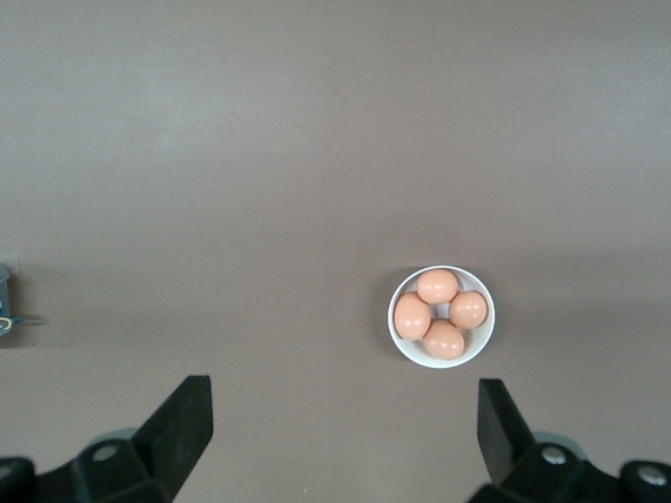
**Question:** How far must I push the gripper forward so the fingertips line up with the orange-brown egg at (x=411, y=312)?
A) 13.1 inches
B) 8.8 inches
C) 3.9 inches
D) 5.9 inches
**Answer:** A

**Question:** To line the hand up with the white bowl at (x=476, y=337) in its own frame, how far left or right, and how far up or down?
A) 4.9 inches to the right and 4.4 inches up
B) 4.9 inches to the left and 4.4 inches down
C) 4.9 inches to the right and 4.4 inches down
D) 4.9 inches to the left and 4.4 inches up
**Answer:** C

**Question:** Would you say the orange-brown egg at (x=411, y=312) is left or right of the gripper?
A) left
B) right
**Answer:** B

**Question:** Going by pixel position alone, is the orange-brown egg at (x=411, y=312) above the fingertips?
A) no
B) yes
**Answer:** B

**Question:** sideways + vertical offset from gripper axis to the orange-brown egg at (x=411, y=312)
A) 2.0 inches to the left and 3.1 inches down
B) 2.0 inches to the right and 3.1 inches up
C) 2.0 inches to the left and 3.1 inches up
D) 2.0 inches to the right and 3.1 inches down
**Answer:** D

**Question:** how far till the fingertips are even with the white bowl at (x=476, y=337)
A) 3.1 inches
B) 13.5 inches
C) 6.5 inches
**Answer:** B

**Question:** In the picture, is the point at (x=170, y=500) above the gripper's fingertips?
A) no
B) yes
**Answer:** A

